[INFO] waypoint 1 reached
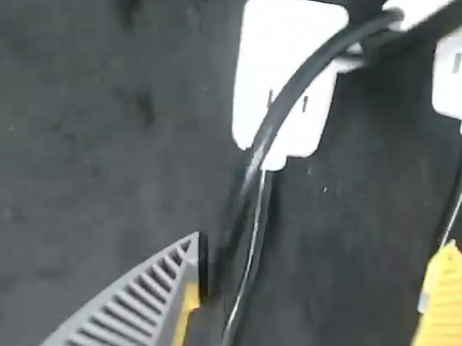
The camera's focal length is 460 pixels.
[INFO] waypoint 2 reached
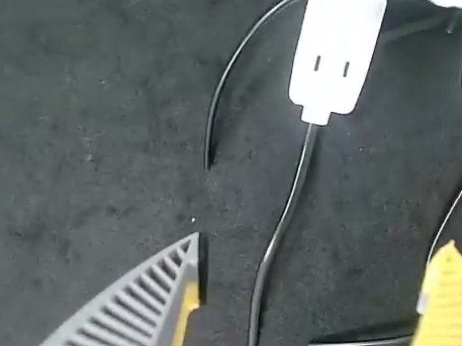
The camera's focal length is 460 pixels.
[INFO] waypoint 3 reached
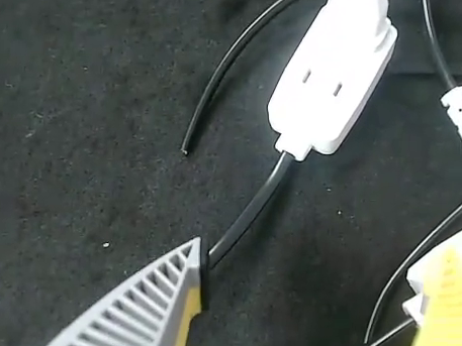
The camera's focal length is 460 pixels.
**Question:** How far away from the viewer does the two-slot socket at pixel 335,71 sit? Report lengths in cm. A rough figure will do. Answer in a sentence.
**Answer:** From where the picture was taken, the two-slot socket at pixel 335,71 is about 16 cm away.

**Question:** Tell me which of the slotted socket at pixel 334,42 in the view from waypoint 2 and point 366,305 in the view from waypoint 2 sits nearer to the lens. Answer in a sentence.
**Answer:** Between the slotted socket at pixel 334,42 in the view from waypoint 2 and point 366,305 in the view from waypoint 2, the one closer to the camera is the slotted socket at pixel 334,42 in the view from waypoint 2.

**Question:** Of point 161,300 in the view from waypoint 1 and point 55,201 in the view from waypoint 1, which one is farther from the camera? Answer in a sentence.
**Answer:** Comparing how far point 55,201 in the view from waypoint 1 and point 161,300 in the view from waypoint 1 are from the camera, the farther is point 55,201 in the view from waypoint 1.

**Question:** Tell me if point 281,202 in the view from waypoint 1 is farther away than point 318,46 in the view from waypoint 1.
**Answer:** Yes

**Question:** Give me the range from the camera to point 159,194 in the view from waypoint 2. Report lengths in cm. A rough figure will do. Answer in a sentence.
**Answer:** From the look of it, point 159,194 in the view from waypoint 2 is 24 cm from the camera.

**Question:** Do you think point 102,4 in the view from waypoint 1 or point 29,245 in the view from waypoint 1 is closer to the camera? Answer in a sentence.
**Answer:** Looking at point 102,4 in the view from waypoint 1 and point 29,245 in the view from waypoint 1, the camera sits closer to point 102,4 in the view from waypoint 1.

